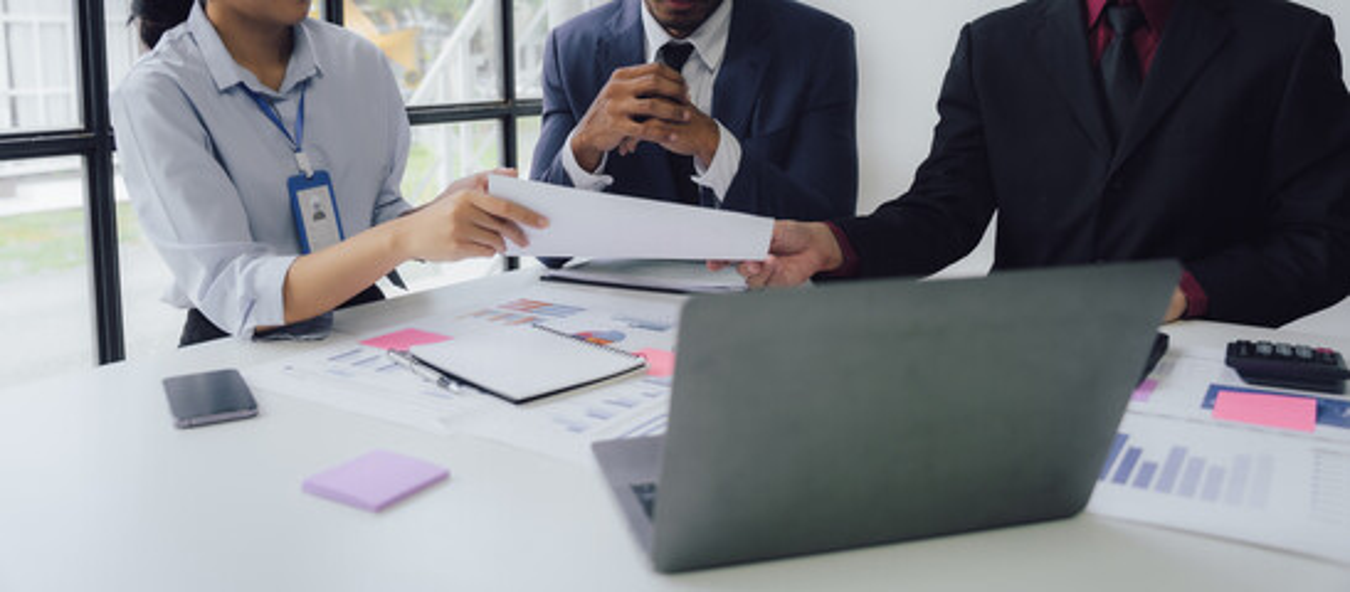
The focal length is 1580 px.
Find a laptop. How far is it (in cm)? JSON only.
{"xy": [884, 410], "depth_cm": 99.3}
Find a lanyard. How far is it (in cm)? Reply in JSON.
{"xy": [282, 127], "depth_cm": 179.6}
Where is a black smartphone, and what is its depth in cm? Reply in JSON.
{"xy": [208, 398], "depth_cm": 129.0}
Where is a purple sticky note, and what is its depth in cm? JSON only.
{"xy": [376, 479], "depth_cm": 113.0}
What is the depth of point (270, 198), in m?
1.76
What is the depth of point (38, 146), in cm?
221.6
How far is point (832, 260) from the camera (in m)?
1.73
